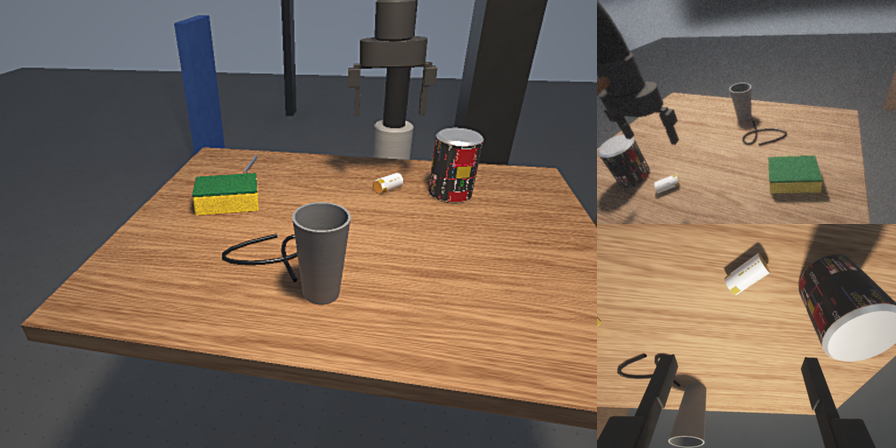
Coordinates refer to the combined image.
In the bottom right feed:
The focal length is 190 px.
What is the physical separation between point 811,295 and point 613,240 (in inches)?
9.02

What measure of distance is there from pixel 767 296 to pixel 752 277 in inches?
2.21

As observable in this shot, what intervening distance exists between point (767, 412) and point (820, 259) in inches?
17.49

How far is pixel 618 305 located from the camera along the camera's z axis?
0.889 ft

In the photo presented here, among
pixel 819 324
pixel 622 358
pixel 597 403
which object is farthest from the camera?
pixel 597 403

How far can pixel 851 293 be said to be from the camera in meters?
0.17

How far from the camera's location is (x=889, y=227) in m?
0.21

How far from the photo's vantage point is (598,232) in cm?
20.4

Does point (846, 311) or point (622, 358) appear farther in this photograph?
point (622, 358)

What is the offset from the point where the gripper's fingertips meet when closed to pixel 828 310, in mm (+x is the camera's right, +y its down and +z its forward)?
(82, -44, 35)

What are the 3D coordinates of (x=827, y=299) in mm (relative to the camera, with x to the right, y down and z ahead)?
(78, -35, 183)

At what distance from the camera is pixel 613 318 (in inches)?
11.26

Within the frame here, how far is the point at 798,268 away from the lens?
0.783 feet

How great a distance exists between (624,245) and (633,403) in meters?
0.41

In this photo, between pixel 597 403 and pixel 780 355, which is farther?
pixel 597 403

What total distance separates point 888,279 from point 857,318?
0.500 feet

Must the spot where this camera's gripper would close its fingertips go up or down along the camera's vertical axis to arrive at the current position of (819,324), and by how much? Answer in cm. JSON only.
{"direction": "up", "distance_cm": 3.1}

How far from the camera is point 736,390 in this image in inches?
17.65

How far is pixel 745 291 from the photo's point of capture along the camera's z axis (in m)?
0.26

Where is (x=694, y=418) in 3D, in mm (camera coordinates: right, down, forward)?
(-100, 158, 363)

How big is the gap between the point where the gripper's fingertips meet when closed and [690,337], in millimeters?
200

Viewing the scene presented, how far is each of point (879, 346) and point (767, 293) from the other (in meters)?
0.15

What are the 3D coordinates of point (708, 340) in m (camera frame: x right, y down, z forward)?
(-0.065, 0.007, 0.325)

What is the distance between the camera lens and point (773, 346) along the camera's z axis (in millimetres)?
342

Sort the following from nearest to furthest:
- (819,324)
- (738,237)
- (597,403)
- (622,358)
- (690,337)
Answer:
(819,324) → (738,237) → (690,337) → (622,358) → (597,403)

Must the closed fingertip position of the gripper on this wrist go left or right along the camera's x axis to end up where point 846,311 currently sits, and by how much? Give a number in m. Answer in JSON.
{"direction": "right", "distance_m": 0.089}
